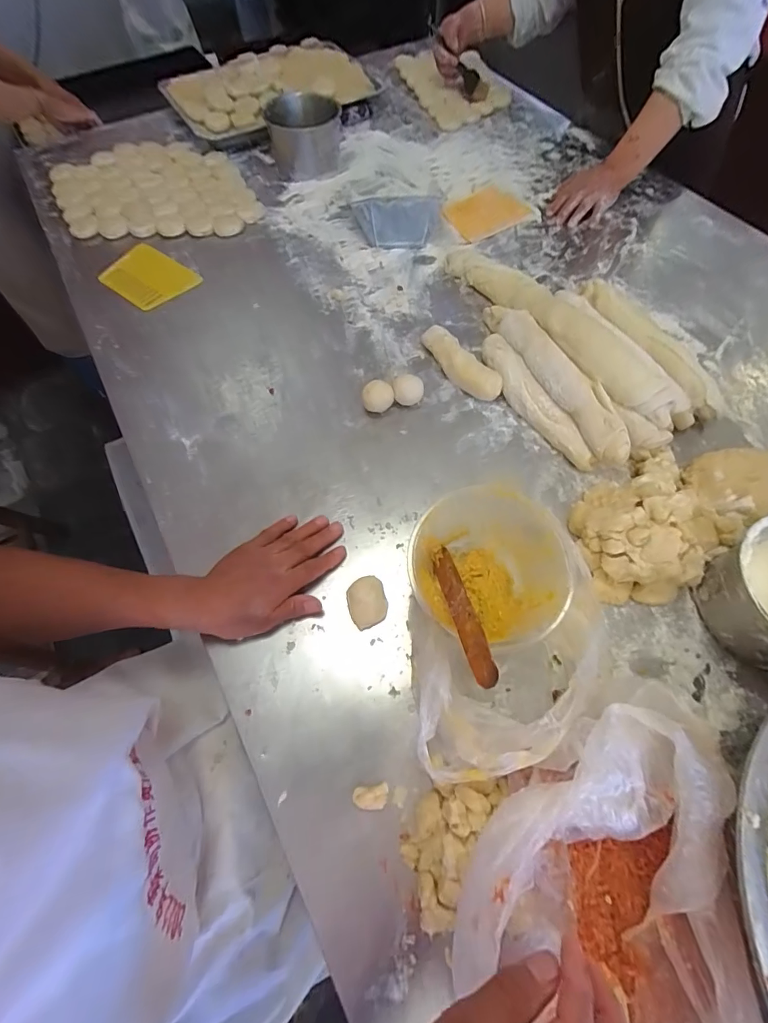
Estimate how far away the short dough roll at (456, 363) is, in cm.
64.4
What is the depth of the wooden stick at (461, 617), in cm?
41.9
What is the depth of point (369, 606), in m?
0.47
